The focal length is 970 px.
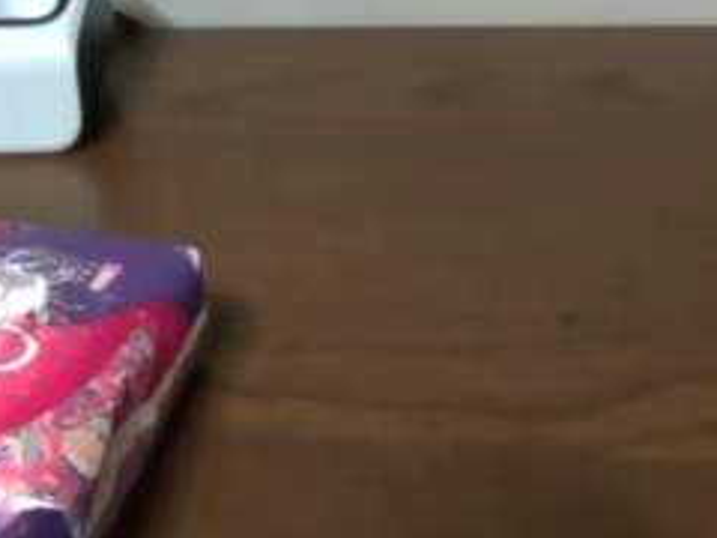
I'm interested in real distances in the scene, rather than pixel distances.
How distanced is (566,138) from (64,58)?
24.4 centimetres

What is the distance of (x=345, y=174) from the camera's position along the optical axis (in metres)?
0.454

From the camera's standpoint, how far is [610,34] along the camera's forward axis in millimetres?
570

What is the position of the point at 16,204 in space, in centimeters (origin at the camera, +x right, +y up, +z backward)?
(-15.9, 3.0, -44.2)

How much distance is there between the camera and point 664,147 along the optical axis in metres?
0.465

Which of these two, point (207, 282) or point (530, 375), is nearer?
point (530, 375)

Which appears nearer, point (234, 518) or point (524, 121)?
point (234, 518)

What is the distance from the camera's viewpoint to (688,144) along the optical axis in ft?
1.532

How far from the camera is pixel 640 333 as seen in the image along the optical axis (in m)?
0.361

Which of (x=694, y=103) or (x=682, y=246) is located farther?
(x=694, y=103)

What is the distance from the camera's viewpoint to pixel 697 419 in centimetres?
32.8

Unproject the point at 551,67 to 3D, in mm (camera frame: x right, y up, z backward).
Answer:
(107, 113, -536)

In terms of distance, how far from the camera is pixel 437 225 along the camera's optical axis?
0.418m

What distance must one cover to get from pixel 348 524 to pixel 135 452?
0.218 feet

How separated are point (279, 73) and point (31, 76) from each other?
146mm

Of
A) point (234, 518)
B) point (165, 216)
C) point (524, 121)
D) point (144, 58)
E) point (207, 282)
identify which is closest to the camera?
point (234, 518)

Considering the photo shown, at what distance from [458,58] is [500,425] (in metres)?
0.281

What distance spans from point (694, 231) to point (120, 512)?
0.848ft

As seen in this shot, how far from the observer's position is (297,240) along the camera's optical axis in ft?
1.357

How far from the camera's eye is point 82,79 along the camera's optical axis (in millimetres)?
459

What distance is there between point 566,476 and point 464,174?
0.177 meters

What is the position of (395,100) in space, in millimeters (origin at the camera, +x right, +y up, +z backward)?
(20, 90, -513)

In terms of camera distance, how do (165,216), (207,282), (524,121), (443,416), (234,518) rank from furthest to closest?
(524,121) > (165,216) > (207,282) > (443,416) > (234,518)
